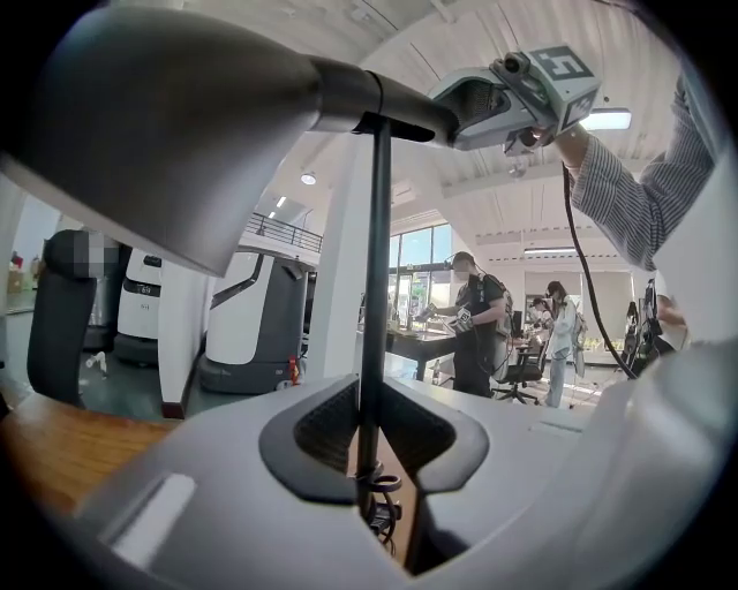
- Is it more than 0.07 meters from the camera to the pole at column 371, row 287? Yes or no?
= yes
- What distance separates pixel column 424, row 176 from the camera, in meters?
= 1.950
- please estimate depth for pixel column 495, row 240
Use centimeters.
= 332.9
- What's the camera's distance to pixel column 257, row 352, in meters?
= 1.034
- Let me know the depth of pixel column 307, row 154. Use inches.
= 181.7
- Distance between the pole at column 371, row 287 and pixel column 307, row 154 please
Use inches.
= 263.3
